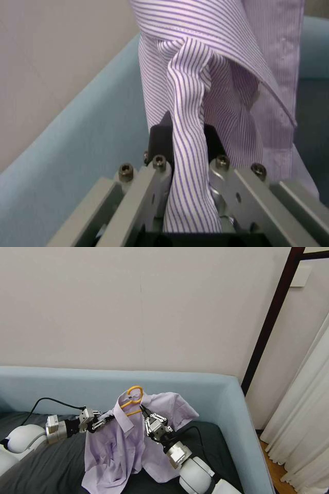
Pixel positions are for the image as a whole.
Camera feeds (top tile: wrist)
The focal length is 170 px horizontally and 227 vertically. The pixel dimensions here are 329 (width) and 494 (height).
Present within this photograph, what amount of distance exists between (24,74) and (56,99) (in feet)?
0.320

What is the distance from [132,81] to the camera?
59.5 cm

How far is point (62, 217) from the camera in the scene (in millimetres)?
456

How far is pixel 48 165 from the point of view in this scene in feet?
1.446

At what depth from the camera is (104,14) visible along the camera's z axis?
642 mm

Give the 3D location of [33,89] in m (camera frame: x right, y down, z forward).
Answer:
(-0.401, -0.081, 0.509)

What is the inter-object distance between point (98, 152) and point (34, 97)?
23.5cm

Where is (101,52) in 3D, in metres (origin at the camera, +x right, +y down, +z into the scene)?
(-0.240, -0.212, 0.646)

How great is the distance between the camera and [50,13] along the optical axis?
522 mm

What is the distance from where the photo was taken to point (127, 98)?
58.4 centimetres

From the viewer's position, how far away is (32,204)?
1.358 ft

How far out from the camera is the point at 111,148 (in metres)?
0.548

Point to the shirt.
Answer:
(216, 41)

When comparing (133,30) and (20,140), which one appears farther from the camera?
(133,30)

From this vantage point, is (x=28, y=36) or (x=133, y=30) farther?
(x=133, y=30)

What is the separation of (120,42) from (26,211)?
0.533m

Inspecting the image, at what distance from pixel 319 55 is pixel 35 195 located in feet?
2.947
